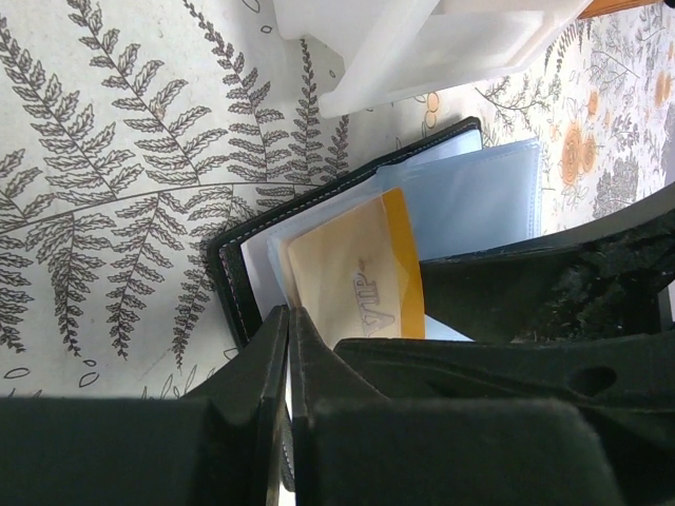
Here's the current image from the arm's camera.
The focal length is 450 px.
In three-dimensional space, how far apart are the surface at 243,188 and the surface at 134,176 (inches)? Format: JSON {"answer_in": 1.4}
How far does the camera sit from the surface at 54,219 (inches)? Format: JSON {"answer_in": 4.0}
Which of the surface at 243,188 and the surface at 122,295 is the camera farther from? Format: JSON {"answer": "surface at 243,188"}
